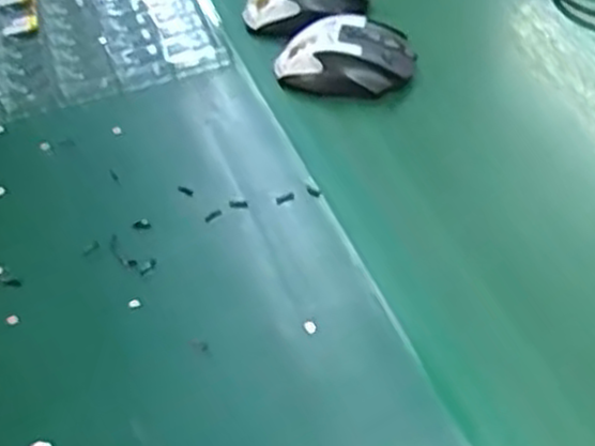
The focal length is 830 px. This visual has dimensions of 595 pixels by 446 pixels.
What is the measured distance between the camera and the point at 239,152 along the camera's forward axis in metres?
0.656

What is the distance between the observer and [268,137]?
663 millimetres

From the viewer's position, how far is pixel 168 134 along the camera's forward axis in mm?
674

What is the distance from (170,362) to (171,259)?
92mm

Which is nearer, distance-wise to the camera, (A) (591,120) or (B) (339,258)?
(B) (339,258)

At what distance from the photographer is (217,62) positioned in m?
0.742

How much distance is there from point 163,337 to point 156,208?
0.122 meters

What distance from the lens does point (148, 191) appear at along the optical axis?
0.624m

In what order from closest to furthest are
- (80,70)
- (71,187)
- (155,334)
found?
(155,334), (71,187), (80,70)

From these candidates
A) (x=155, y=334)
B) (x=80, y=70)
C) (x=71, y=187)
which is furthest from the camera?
(x=80, y=70)

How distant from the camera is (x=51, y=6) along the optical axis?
827mm

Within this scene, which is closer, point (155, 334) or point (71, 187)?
point (155, 334)

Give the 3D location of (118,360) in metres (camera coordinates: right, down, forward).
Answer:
(-0.112, 0.087, 0.518)

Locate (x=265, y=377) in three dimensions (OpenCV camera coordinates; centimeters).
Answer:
(-1.9, 9.4, 49.8)

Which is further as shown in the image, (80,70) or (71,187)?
(80,70)

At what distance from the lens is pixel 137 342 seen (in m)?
0.528

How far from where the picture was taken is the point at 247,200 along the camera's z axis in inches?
24.12

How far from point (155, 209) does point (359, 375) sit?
21.2cm

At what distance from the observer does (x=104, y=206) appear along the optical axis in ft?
2.013

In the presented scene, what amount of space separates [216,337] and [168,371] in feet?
0.121

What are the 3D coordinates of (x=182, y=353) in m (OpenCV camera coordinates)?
(-0.072, 0.082, 0.515)

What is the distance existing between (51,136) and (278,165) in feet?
0.633

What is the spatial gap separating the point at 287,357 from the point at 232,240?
0.114 meters
